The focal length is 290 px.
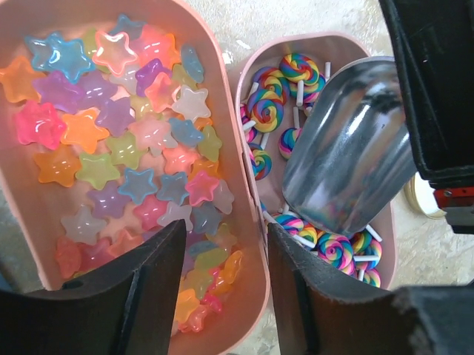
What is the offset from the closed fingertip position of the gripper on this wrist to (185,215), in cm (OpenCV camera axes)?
(-2.5, -0.4, 2.2)

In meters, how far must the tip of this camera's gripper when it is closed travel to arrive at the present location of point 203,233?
0.033

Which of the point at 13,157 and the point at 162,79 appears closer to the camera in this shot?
the point at 13,157

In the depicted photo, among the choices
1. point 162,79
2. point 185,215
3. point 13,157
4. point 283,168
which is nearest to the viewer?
point 13,157

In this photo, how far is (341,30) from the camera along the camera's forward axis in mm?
213

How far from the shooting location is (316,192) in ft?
0.521

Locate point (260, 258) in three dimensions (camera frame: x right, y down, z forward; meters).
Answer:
(0.011, 0.045, 0.166)

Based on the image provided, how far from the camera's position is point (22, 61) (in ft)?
0.420

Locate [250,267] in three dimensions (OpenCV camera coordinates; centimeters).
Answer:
(0.6, 5.6, 18.2)

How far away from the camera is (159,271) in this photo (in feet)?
0.317

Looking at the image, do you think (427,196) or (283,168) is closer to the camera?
(283,168)

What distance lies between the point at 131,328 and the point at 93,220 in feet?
0.328

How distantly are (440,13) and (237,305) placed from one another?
6.71 inches

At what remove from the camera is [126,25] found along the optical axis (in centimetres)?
14.2

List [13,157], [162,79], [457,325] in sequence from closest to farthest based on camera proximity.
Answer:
[457,325] < [13,157] < [162,79]

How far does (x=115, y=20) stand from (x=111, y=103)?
40 mm

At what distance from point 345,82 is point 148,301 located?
4.95 inches

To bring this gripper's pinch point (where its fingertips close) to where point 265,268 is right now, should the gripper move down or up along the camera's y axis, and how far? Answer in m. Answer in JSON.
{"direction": "down", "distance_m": 0.027}

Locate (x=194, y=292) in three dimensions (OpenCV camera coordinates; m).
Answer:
(-0.028, 0.068, 0.173)

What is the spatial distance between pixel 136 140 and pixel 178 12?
0.221 feet

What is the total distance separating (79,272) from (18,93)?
91mm

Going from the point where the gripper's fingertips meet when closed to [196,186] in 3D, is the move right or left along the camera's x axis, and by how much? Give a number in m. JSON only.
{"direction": "left", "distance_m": 0.019}

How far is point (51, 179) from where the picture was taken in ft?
0.475

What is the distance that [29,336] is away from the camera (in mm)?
42

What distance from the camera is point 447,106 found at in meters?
0.097

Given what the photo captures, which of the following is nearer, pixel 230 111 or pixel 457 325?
pixel 457 325

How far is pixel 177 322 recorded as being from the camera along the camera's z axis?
170mm
